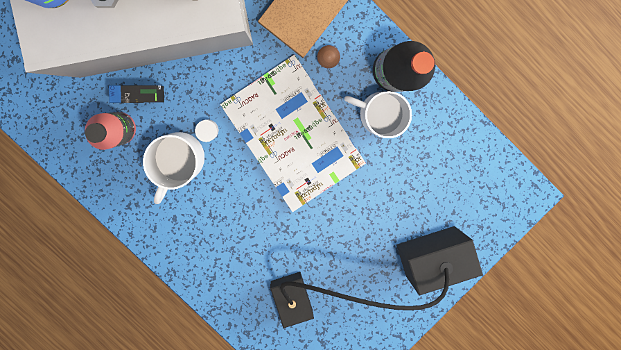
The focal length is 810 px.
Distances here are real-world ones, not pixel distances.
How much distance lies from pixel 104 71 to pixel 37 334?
1.025 metres

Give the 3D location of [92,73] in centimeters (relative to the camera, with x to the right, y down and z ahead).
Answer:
(-36.9, -17.1, 136.9)

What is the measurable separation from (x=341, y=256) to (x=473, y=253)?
0.252m

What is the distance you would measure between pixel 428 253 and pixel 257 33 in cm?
47.8

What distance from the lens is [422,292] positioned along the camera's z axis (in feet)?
4.302

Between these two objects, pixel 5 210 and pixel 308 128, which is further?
pixel 5 210

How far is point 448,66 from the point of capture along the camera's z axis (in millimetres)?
2093

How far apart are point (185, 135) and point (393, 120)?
14.29 inches

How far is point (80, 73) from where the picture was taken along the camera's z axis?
1316mm

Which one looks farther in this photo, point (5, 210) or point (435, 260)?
point (5, 210)

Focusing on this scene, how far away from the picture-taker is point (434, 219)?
56.98 inches

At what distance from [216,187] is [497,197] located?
50.2 cm

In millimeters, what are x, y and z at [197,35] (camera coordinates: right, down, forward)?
(-154, -191, 1109)

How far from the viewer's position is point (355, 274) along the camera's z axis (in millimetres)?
1452

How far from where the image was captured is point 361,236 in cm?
144.6

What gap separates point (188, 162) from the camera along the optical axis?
141.9 cm

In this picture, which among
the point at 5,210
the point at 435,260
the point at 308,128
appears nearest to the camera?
the point at 435,260

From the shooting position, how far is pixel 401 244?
4.698 ft

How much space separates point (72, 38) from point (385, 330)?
29.42 inches

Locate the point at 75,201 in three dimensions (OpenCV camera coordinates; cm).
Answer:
(-60.9, 6.9, 209.4)

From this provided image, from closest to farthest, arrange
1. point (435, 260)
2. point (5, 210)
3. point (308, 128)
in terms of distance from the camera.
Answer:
point (435, 260), point (308, 128), point (5, 210)

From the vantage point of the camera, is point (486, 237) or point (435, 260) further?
point (486, 237)

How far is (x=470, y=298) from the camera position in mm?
2154
